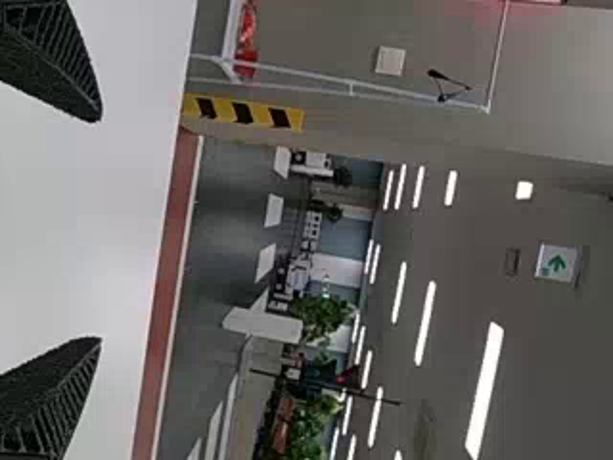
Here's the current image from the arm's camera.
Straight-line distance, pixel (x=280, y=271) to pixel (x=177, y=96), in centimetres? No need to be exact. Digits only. 929
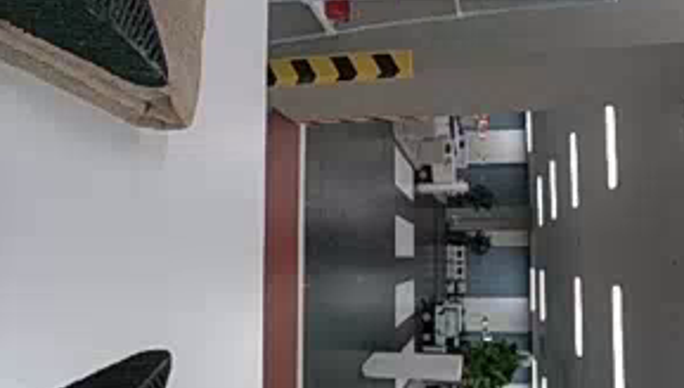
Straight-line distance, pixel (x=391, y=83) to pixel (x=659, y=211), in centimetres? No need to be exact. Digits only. 345
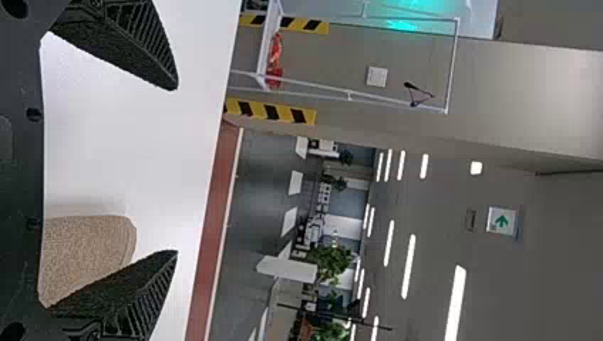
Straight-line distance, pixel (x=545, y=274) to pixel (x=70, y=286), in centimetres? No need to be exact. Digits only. 299
